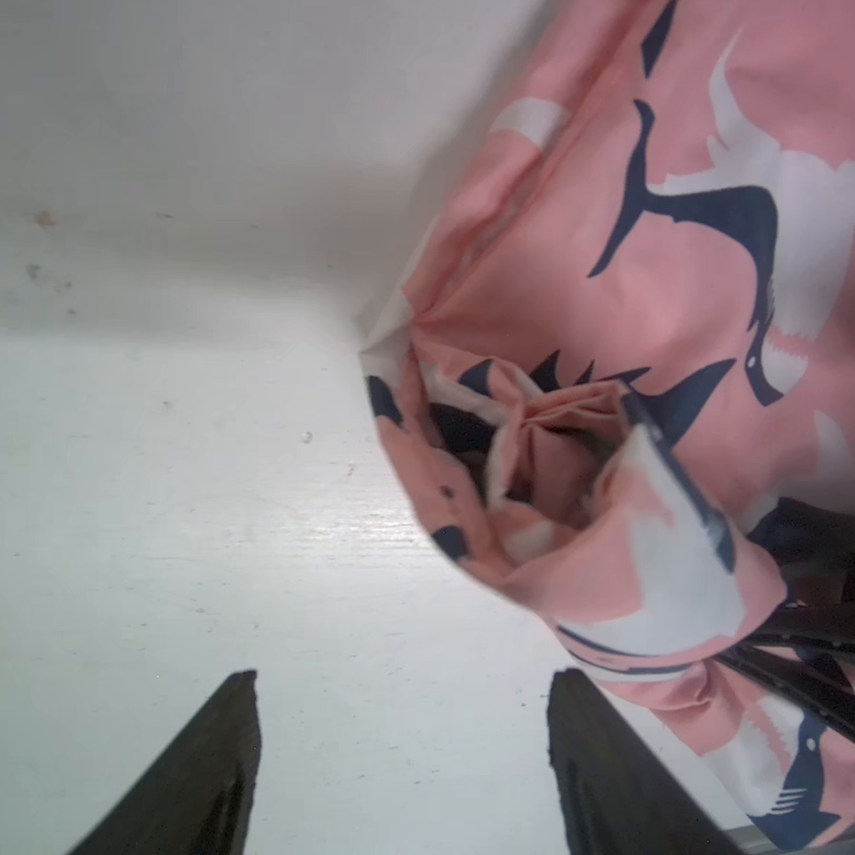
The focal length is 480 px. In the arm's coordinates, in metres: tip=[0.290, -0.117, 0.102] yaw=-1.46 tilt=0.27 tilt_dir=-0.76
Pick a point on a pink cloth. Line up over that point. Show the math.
Pink cloth: at (762, 200)
Where the gripper would land: (361, 490)
Offset right in the picture ≈ 0.144 m
Offset up in the picture ≈ 0.096 m
Picture right, in the arm's axes = (cos(yaw), sin(yaw)) = (cos(-1.46), sin(-1.46)) = (0.111, -0.994)
Picture up, in the arm's axes = (-sin(yaw), cos(yaw)) = (0.994, 0.111)
Move = offset right × picture right + offset up × picture up = 0.144 × (0.111, -0.994) + 0.096 × (0.994, 0.111) = (0.111, -0.132) m
Target = tip + move = (0.290, -0.117) + (0.111, -0.132) = (0.401, -0.249) m
Distance to move = √(0.111² + (-0.132)²) = 0.172 m
Already lined up (within 0.02 m)? 0.172 ≥ 0.02, so no
